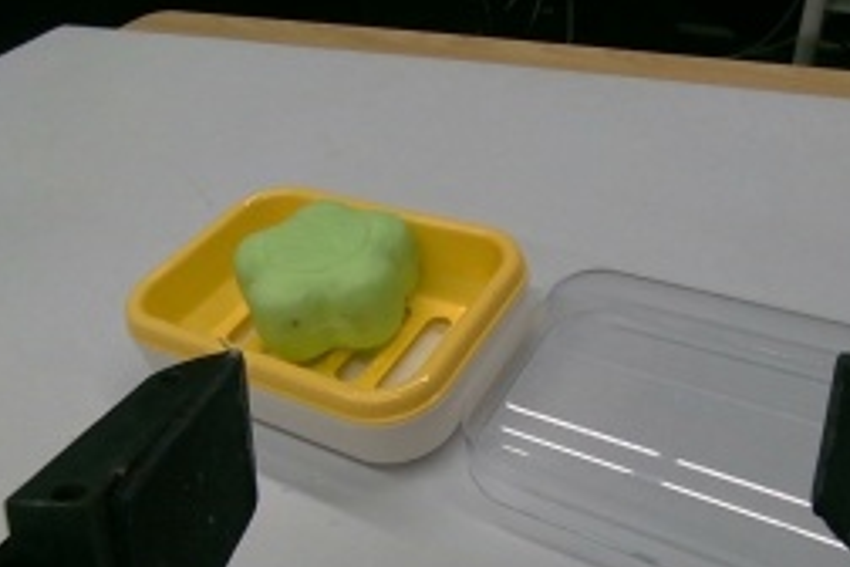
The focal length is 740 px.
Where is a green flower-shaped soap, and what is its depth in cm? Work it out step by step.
Location: (325, 268)
Edges: (244, 294), (416, 261)
Apparent span = √((416 - 244)² + (294 - 261)²) = 175 px
Real span ≈ 6.1 cm
Distance = focal length × real span / apparent span = 740 × 6.1 / 175 = 25.8 cm
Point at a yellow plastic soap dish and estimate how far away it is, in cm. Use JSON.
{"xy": [369, 403], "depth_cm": 21.4}
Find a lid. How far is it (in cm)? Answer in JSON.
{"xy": [642, 430], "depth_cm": 23.9}
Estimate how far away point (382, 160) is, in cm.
38.6
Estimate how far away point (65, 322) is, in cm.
31.7
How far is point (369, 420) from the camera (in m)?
0.215
